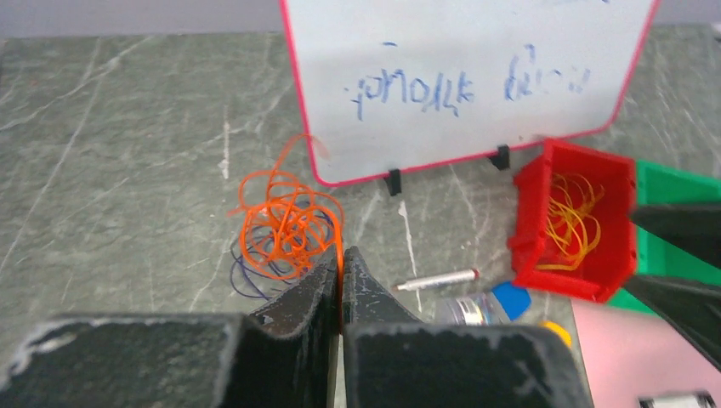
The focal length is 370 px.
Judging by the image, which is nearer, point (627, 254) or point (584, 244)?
point (627, 254)

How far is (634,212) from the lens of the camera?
0.25m

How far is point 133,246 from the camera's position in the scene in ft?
1.43

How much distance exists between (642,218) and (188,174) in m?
0.47

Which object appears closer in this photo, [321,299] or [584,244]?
[321,299]

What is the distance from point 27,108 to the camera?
0.46m

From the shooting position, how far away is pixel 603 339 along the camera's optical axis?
0.47 meters

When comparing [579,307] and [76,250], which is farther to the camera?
[579,307]

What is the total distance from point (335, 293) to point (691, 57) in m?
0.82

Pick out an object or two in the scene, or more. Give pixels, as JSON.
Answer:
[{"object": "orange cable", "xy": [340, 266]}]

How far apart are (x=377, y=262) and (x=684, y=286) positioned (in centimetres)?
31.1

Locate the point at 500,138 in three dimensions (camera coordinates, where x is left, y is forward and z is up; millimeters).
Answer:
(-183, 475, 87)

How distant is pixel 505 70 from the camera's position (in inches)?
16.53

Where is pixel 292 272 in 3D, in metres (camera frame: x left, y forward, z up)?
(0.081, 0.449, -0.081)

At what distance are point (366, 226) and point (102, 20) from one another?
44.7 centimetres

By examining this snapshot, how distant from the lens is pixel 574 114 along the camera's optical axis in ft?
1.57

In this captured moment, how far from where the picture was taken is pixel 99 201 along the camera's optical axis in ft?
1.46

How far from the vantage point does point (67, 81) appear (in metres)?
0.48
